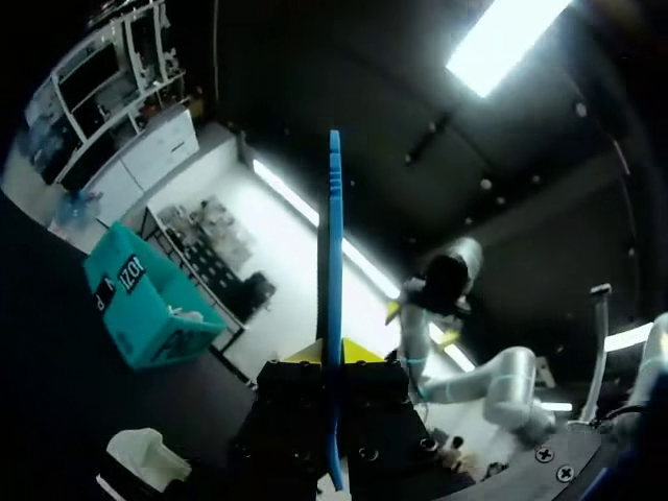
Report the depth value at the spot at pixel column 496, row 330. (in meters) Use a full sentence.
Seen from the camera, the spot at pixel column 496, row 330 lies at a depth of 3.03 meters.
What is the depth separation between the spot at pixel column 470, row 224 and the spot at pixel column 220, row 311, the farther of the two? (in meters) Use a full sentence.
Relative to the spot at pixel column 470, row 224, the spot at pixel column 220, row 311 is further back by 0.59 meters.
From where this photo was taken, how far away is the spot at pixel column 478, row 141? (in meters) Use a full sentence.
The camera is separated from the spot at pixel column 478, row 141 by 1.55 meters.
